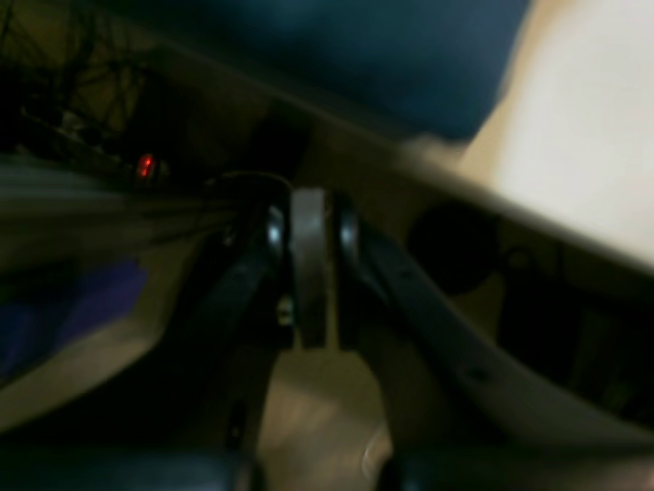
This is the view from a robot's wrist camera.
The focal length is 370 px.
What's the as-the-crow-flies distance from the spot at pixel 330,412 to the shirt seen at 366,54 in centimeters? 98.7 cm
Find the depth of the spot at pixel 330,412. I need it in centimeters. 98.7 cm
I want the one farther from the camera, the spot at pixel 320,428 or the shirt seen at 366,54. the spot at pixel 320,428
